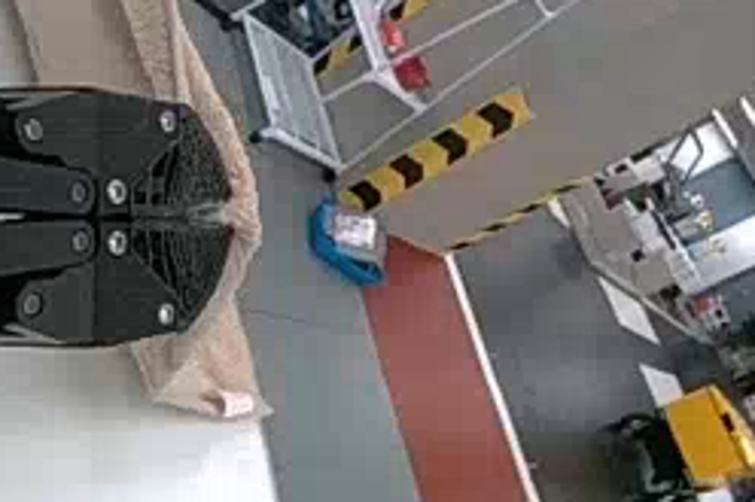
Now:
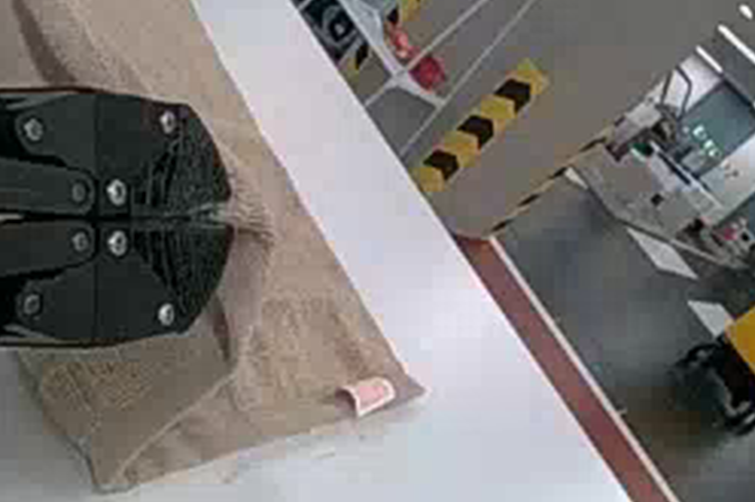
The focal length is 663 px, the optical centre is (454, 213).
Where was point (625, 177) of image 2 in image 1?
[610, 227]
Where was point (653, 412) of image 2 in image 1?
[566, 472]
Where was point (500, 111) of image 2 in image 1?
[478, 132]
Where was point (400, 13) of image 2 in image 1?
[405, 8]
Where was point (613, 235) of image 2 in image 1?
[582, 282]
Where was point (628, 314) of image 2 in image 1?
[572, 365]
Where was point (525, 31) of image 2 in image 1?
[522, 58]
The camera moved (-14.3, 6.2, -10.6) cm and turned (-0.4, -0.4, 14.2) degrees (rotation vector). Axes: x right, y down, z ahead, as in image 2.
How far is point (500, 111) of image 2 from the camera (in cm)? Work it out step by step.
Same point in image 1: (478, 132)
Lens distortion: small
Corrected for the turn = (478, 132) rotated by (0.4, 0.4, -14.2) degrees = (461, 123)
Parallax in x = 461 - 500 = -39 px
Pixels from centre = 461 - 454 = 7 px
Depth = (focal length * move right - pixels from centre * move ahead) / parallax = (663 * (-14.3) - 7 * (-10.6)) / (-39) = (-9480.9 - (-74.2)) / (-39) = -9406.7 / (-39) = 241.2 cm
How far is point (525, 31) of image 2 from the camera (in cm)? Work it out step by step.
Same point in image 1: (522, 58)
Lens distortion: small
Corrected for the turn = (522, 58) rotated by (0.4, 0.4, -14.2) degrees = (486, 41)
Parallax in x = 486 - 525 = -39 px
Pixels from centre = 486 - 454 = 32 px
Depth = (focal length * move right - pixels from centre * move ahead) / parallax = (663 * (-14.3) - 32 * (-10.6)) / (-39) = (-9480.9 - (-339.2)) / (-39) = -9141.7 / (-39) = 234.4 cm
